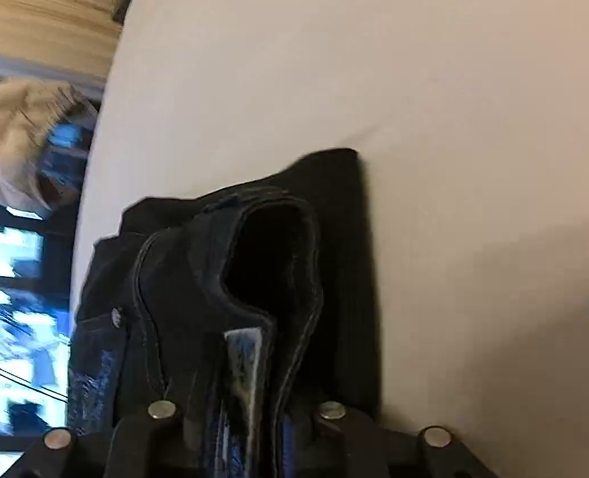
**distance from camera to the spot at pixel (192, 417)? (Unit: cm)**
7.5cm

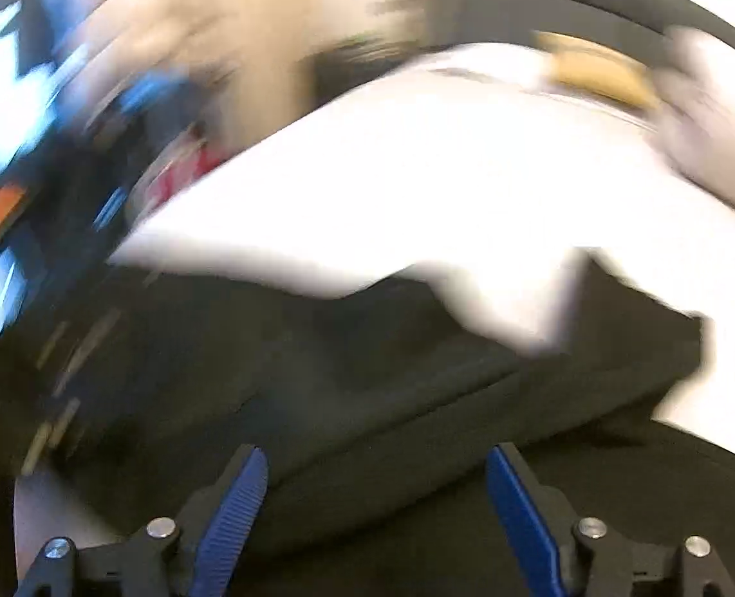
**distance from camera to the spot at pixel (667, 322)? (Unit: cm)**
35.4cm

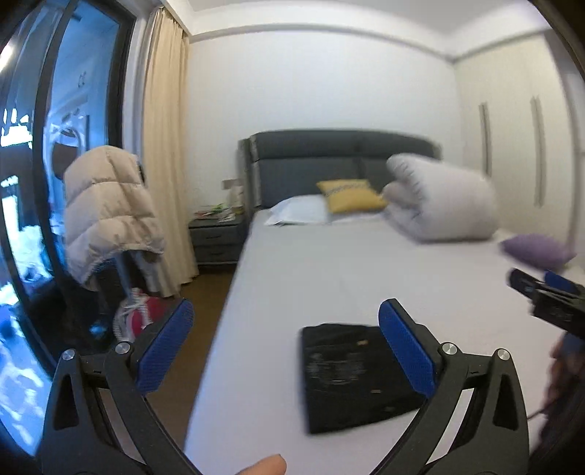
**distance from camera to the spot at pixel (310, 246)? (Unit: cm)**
113.4cm

